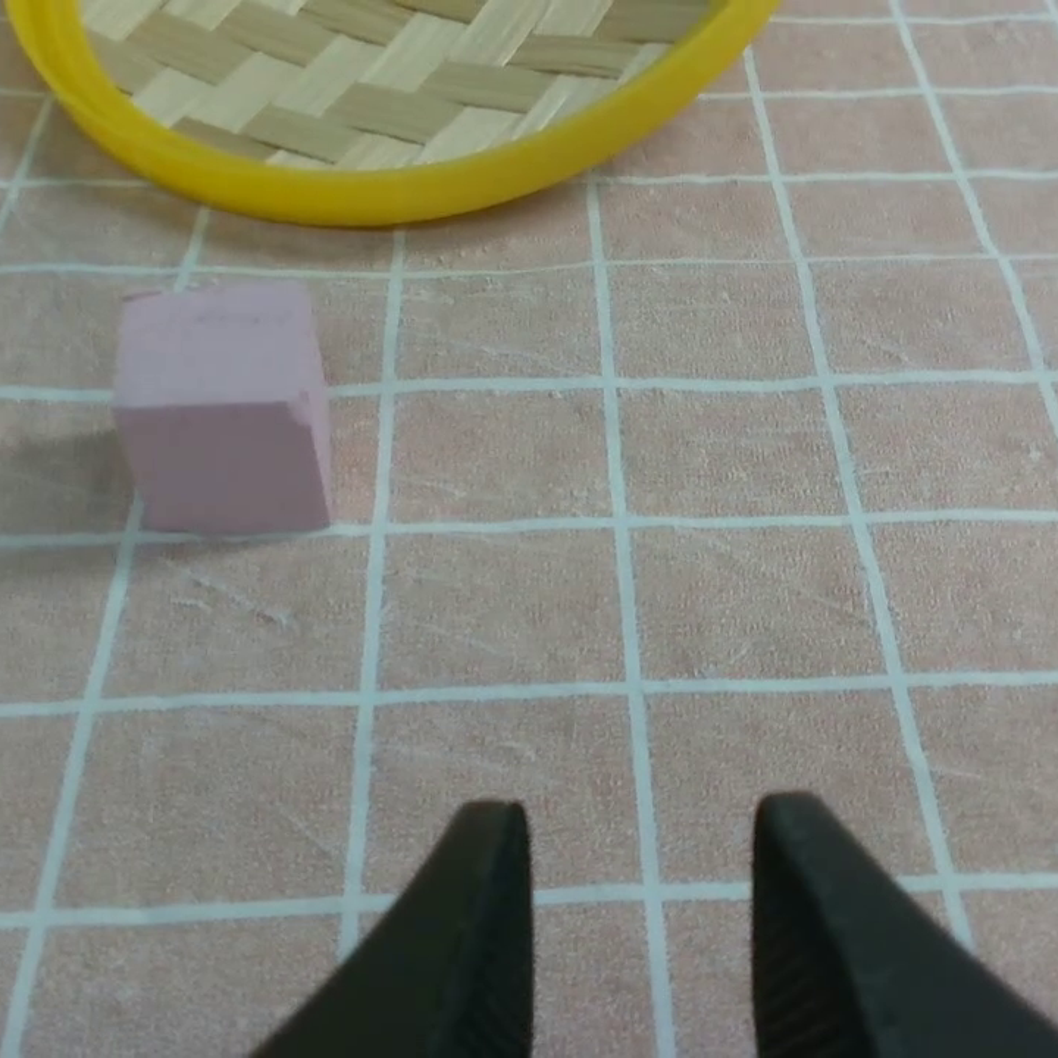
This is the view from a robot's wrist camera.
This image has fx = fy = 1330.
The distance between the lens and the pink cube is 24.1 cm.
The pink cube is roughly 3.8 cm across.
